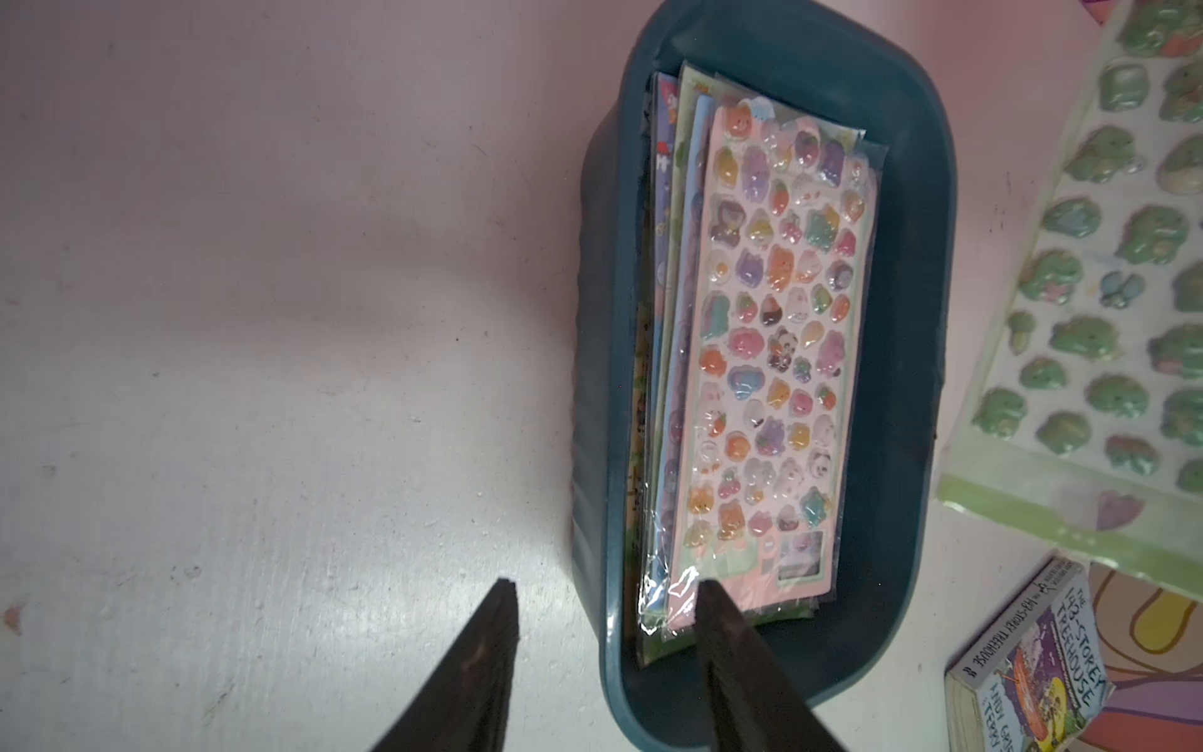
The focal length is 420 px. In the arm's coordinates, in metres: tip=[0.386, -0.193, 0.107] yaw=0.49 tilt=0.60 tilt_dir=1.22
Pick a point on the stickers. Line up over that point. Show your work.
Stickers: pixel (768, 339)
Going straight down, the gripper lands at: (506, 483)
Offset right in the image ≈ 0.105 m
Offset up in the image ≈ 0.055 m
Image right, in the arm's axes = (cos(yaw), sin(yaw)) = (cos(0.49), sin(0.49)) = (0.882, 0.471)
Image up, in the arm's axes = (-sin(yaw), cos(yaw)) = (-0.471, 0.882)
Move = offset right × image right + offset up × image up = 0.105 × (0.882, 0.471) + 0.055 × (-0.471, 0.882) = (0.067, 0.098) m
New position = tip + move = (0.386, -0.193) + (0.067, 0.098) = (0.453, -0.095) m
Distance to move = √(0.067² + 0.098²) = 0.119 m
Lined up before the move (within 0.02 m)? 0.119 ≥ 0.02, so no
